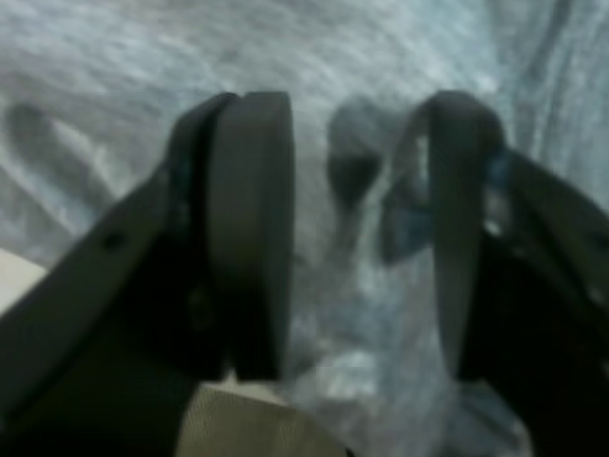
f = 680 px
pixel column 62, row 319 z-depth ... 74 millimetres
pixel column 57, row 357 z-depth ... 68 millimetres
pixel column 589, row 293 z-depth ... 66 millimetres
pixel column 68, row 339 z-depth ... 70 millimetres
pixel column 164, row 214 z-depth ... 88 millimetres
pixel column 409, row 56 z-depth ... 120 millimetres
pixel column 174, row 195 range from camera ... 90 millimetres
